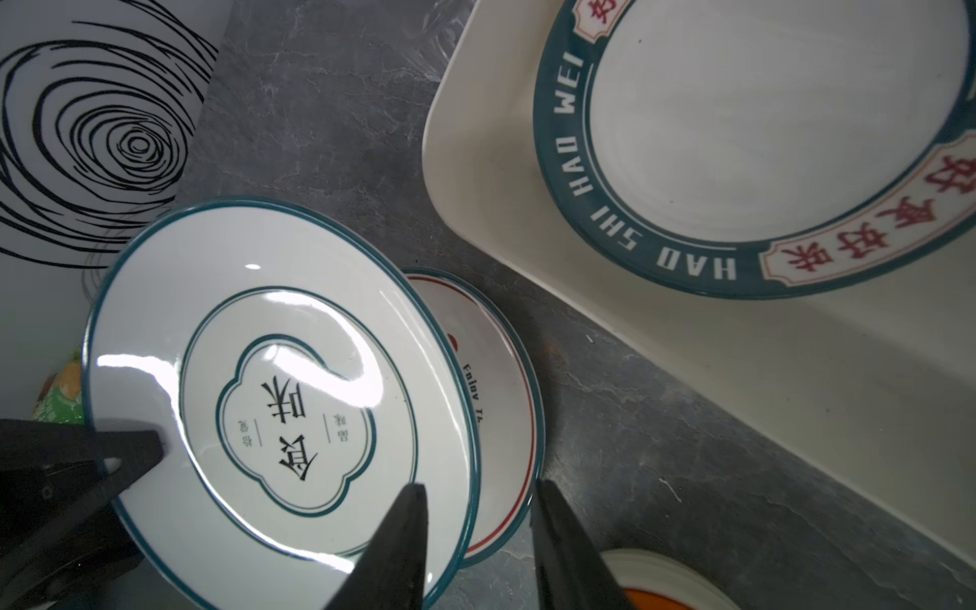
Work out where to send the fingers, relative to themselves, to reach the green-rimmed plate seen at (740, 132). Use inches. 5.2 inches right, 3.2 inches up, 4.8 inches forward.
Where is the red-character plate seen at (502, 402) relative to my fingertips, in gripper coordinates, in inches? 0.8 inches right, 2.8 inches down, 4.5 inches forward.
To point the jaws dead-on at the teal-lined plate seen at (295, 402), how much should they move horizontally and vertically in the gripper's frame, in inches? 3.4 inches left, 1.0 inches down.
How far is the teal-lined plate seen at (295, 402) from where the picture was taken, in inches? 6.5 inches.
